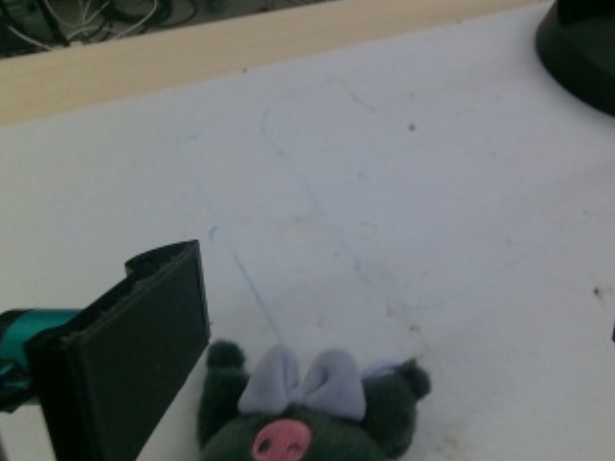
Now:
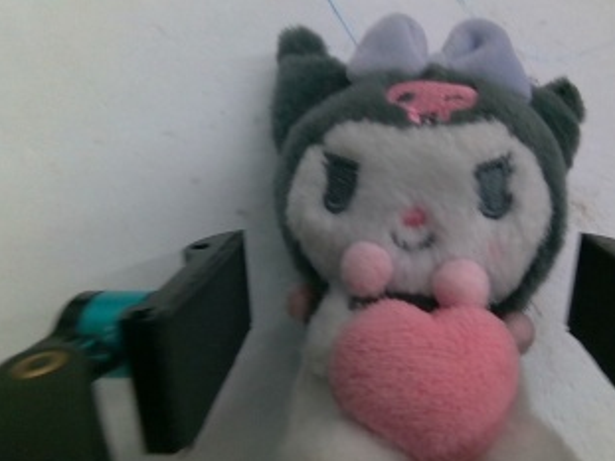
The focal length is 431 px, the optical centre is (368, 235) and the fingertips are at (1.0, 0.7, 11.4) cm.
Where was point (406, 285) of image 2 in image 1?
out of view
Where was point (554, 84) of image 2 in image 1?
[402, 368]
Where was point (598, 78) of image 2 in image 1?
[471, 317]
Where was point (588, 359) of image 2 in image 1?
out of view
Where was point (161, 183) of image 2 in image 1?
out of view
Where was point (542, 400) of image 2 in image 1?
out of view
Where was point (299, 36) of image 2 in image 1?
[223, 351]
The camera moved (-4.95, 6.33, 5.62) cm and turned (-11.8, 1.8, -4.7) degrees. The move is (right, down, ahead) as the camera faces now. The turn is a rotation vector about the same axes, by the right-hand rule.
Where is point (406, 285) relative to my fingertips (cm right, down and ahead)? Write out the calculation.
Match in image 1: out of view, so can't triangulate
Depth by eye ≈ 7.2 cm
Right of the camera = (x - centre x) · depth / focal length = (406 - 368) · 7.2 / 431 = 0.6 cm
Down from the camera = (y - centre y) · depth / focal length = (285 - 235) · 7.2 / 431 = 0.8 cm
From the fingertips = (right, down, depth) - fingertips = (0.6, 0.8, 7.2) - (1.0, 0.7, 11.4) = (-0.4, 0.1, -4.2) cm
If I closed now, would that point be between the fingertips? maybe
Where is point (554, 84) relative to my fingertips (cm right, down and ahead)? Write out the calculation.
Match in image 1: (402, 368)
Lens distortion: small
With the camera's turn undone = (402, 368) rotated by (11.8, -1.8, 4.7) degrees = (380, 277)
Parallax in y = 277 - 84 = 193 px
Pixels from centre = 277 - 235 = 42 px
Depth = (focal length · move down - pixels from centre · move ahead) / parallax = (431 · 6.33 - 42 · 5.62) / 193 = (2728.23 - 236.04) / 193 = 2492.19 / 193 = 12.9 cm
Right of the camera = (x - centre x) · depth / focal length = (554 - 368) · 12.9 / 431 = 5.6 cm
Down from the camera = (y - centre y) · depth / focal length = (84 - 235) · 12.9 / 431 = -4.5 cm
From the fingertips = (right, down, depth) - fingertips = (5.6, -4.5, 12.9) - (1.0, 0.7, 11.4) = (4.6, -5.2, 1.5) cm
If I closed now, would that point be between the fingertips? no
